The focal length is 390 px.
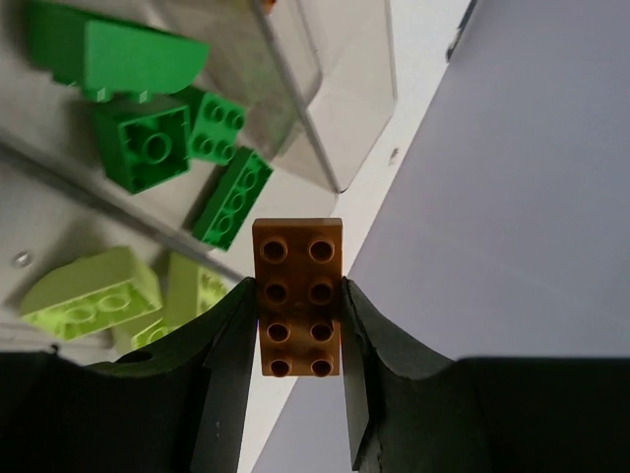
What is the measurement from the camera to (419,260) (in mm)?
558

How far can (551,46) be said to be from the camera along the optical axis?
1.626ft

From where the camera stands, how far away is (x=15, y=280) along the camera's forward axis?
158 millimetres

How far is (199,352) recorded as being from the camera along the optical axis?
0.077 meters

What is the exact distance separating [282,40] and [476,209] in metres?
0.394

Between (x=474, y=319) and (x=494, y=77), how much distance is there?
33.3 cm

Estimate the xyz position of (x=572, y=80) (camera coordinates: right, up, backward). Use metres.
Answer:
(0.328, 0.207, -0.487)

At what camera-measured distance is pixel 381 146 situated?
46.3 centimetres

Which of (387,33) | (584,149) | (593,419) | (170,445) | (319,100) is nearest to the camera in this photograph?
(593,419)

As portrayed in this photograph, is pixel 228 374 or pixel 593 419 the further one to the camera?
pixel 228 374

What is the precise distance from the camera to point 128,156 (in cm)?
14.7

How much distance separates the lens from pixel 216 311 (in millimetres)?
104

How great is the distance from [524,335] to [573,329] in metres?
0.057

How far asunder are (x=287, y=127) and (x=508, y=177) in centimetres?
42.3

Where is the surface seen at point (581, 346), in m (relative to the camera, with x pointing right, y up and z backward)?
(0.335, -0.131, -0.480)

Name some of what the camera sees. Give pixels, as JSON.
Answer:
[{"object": "clear bins", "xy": [330, 99]}]

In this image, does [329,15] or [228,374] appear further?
[329,15]

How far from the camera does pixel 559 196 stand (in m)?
0.491
